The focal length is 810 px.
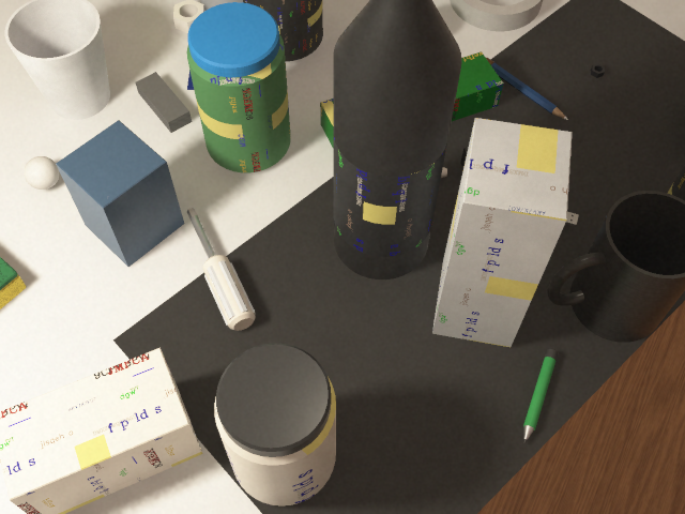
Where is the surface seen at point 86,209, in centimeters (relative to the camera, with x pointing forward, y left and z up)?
(70.9, 22.4, 4.2)

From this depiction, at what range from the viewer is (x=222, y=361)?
692 mm

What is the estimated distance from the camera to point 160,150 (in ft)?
2.65

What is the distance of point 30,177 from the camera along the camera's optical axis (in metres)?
0.76

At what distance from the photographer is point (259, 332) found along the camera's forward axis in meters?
0.71

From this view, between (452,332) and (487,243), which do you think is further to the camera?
(452,332)

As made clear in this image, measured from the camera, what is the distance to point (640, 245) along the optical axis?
709 millimetres

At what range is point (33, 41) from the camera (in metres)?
0.80

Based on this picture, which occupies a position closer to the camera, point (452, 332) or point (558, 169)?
point (558, 169)

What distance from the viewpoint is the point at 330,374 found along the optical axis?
0.69 m

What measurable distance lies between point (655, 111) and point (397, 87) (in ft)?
1.39

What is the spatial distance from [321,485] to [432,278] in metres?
0.21

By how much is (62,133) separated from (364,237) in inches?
13.71

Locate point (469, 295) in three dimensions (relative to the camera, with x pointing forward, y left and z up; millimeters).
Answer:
(637, -99, -30)

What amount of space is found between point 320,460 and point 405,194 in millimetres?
208

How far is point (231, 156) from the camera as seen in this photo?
30.25 inches

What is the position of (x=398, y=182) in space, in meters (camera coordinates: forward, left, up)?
(0.608, -0.042, 0.055)

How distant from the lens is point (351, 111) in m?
0.56

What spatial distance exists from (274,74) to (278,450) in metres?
0.33

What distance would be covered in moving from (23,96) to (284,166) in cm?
28.9
